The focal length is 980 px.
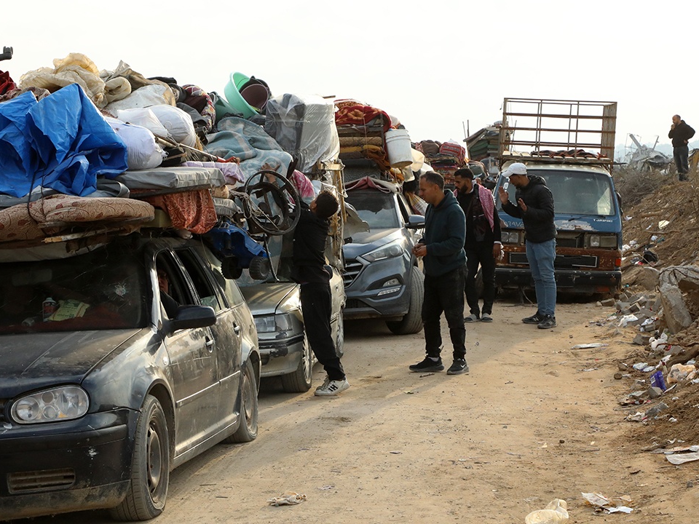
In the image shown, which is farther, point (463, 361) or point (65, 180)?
point (463, 361)

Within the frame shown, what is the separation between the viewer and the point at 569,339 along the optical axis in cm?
1271

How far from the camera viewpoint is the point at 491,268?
14297 millimetres

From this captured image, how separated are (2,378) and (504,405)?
500 centimetres

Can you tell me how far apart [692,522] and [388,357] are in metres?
6.67

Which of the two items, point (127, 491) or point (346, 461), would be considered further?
point (346, 461)

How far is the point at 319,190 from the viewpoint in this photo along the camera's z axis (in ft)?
36.1

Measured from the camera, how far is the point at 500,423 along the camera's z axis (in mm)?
7882

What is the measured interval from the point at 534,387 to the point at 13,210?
5915 mm

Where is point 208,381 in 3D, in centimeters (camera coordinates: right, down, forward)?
(-90, 76, 627)

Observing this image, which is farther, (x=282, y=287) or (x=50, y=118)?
(x=282, y=287)

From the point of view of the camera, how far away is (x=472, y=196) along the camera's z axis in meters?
13.6

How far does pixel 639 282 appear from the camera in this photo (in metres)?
17.4

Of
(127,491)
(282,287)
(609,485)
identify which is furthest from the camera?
(282,287)

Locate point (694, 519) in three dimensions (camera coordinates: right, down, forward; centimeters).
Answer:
(176, 131, 499)

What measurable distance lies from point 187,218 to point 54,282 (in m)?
0.95

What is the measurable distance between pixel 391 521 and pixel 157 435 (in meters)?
1.36

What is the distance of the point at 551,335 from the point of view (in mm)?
12990

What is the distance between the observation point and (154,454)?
5.37m

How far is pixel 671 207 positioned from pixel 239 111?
1496 centimetres

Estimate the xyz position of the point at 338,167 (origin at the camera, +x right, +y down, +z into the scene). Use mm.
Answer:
(-130, -1166, 12133)

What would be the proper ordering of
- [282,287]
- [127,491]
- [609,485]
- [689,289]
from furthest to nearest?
[689,289], [282,287], [609,485], [127,491]

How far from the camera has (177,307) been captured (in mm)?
6098
